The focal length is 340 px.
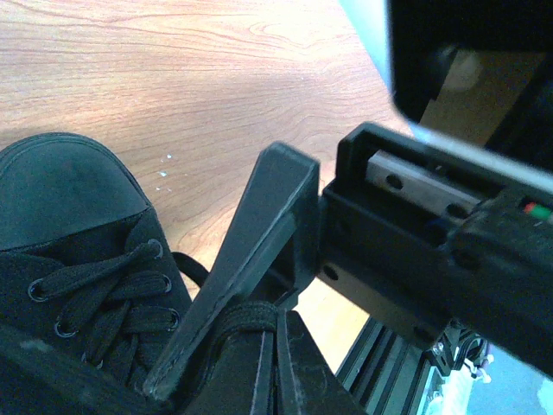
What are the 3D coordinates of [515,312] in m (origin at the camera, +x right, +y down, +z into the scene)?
(0.061, 0.026, 0.084)

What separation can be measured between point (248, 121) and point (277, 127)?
0.039 metres

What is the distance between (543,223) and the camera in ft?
0.254

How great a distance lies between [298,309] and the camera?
0.877 ft

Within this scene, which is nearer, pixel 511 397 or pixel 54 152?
pixel 54 152

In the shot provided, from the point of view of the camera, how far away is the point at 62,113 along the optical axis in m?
0.196

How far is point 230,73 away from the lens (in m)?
0.317

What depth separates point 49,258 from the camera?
0.131 m

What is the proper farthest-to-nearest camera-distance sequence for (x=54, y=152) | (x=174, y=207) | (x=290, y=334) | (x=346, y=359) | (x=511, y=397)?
(x=511, y=397) > (x=346, y=359) > (x=174, y=207) > (x=54, y=152) > (x=290, y=334)

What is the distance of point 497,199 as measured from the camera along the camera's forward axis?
8.4 centimetres

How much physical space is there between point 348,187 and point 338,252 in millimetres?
29

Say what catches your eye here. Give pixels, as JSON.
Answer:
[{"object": "laces", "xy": [103, 298]}]

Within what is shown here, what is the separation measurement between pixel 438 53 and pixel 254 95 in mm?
284

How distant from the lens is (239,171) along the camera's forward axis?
27.8 cm

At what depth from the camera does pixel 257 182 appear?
0.331 feet

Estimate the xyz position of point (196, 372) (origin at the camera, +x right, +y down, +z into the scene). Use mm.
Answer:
(-22, 46, 95)

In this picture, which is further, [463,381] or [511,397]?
[511,397]

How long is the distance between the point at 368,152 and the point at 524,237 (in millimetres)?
51
